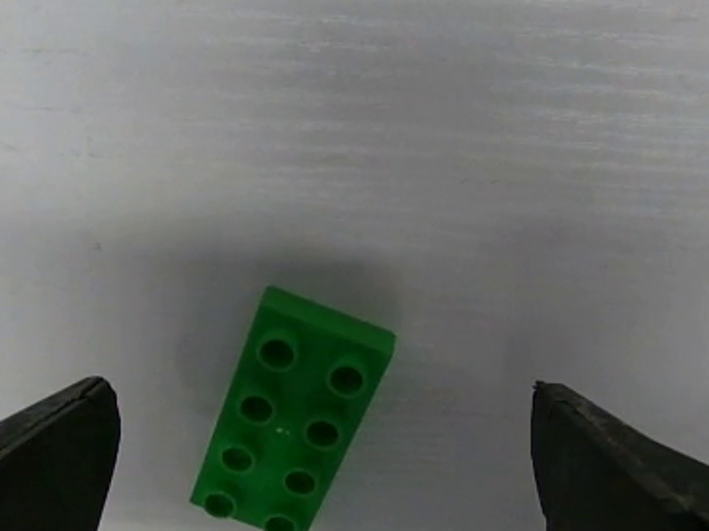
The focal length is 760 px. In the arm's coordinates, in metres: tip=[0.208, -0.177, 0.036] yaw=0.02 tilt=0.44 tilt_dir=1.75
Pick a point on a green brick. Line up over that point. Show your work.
Green brick: pixel (313, 363)
Going straight down, the gripper lands at: (331, 351)
Offset right in the image ~ -0.004 m
Offset up in the image ~ -0.003 m
Image right, in the arm's axes = (cos(yaw), sin(yaw)) = (cos(0.02), sin(0.02)) = (1.000, 0.020)
Image up, in the arm's axes = (-sin(yaw), cos(yaw)) = (-0.020, 1.000)
Move = offset right * image right + offset up * image up = -0.004 * (1.000, 0.020) + (-0.003) * (-0.020, 1.000) = (-0.004, -0.003) m
Goal = tip + move = (0.208, -0.177) + (-0.004, -0.003) = (0.204, -0.180) m
Length of the move = sqrt((-0.004)**2 + (-0.003)**2) = 0.005 m
Lined up already (within 0.02 m)? 0.005 < 0.02, so yes
